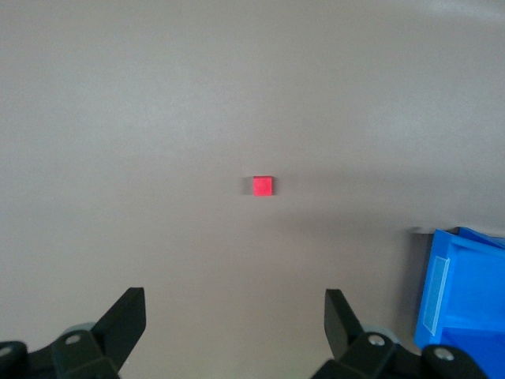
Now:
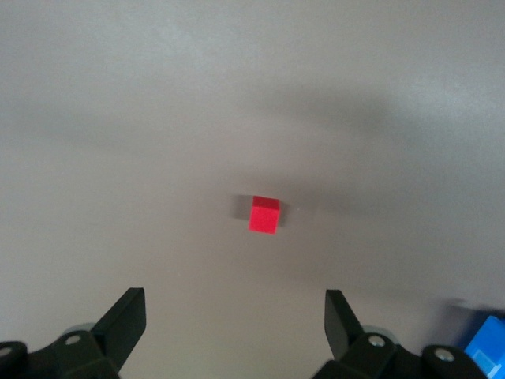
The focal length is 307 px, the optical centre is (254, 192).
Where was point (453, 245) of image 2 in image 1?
[396, 185]
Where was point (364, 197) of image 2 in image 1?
[327, 163]
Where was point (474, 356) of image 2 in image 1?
[434, 262]
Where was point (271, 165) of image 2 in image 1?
[263, 153]
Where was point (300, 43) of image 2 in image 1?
[265, 78]
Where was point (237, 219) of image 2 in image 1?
[248, 195]
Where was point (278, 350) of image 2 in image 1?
[297, 297]
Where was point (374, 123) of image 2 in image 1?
[320, 115]
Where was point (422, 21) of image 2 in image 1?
[331, 54]
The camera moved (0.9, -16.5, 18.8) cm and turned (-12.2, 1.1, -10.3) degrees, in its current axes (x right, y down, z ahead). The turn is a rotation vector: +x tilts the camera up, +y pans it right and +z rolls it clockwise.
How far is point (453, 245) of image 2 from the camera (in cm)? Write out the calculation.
In image 1: (396, 185)
Lens distortion: small
With the camera's turn undone = (396, 185) rotated by (12.2, -1.1, 10.3) degrees = (396, 145)
Shift in y = 145 - 245 = -100 px
Pixels from centre = 145 - 192 = -47 px
Depth = (focal length * move down - pixels from centre * move ahead) / shift = (307 * (-16.5) - (-47) * 18.8) / (-100) = (-5065.5 - (-883.6)) / (-100) = -4181.9 / (-100) = 41.8 cm
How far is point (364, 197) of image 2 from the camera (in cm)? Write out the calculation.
In image 1: (327, 163)
Lens distortion: small
With the camera's turn undone = (327, 163) rotated by (12.2, -1.1, 10.3) degrees = (334, 109)
Shift in y = 109 - 197 = -88 px
Pixels from centre = 109 - 192 = -83 px
Depth = (focal length * move down - pixels from centre * move ahead) / shift = (307 * (-16.5) - (-83) * 18.8) / (-88) = (-5065.5 - (-1560.4)) / (-88) = -3505.1 / (-88) = 39.8 cm
